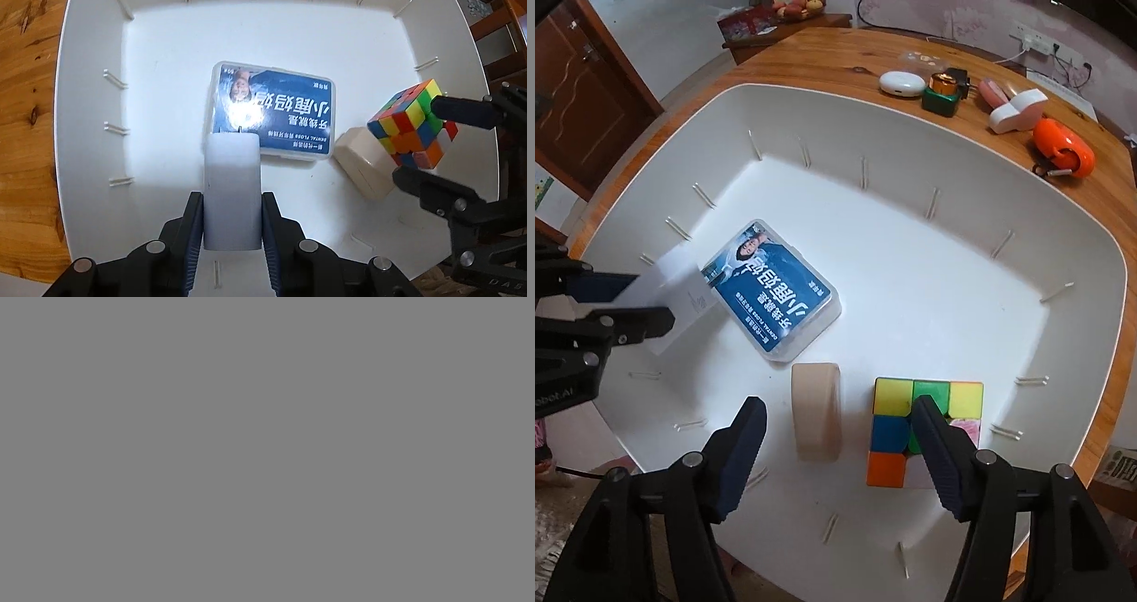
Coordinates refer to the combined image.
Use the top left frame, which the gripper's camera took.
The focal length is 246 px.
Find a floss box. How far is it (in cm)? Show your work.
Location: (271, 114)
Edge pixels: (265, 153), (279, 70)
Apparent size = √((279 - 265)² + (153 - 70)²) = 84 px
True size ≈ 5.5 cm
Distance = focal length × true size / apparent size = 246 × 5.5 / 84 = 16.1 cm
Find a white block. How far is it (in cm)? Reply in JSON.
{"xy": [231, 185], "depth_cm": 10.3}
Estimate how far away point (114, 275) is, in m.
0.063
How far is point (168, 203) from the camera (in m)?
0.175
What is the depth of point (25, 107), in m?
0.174
